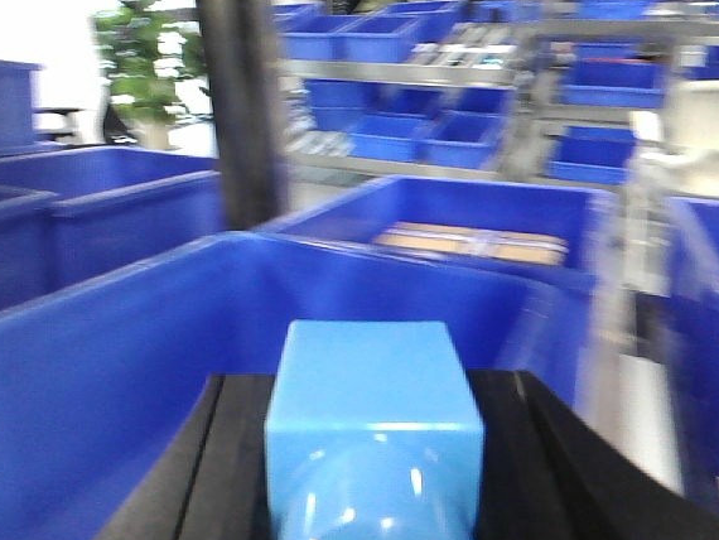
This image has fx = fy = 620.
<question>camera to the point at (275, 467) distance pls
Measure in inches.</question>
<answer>Somewhere near 3.6 inches.</answer>
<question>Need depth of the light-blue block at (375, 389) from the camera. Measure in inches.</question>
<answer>Around 3.8 inches.</answer>
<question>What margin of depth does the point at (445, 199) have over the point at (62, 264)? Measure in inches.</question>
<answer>About 11.4 inches.</answer>
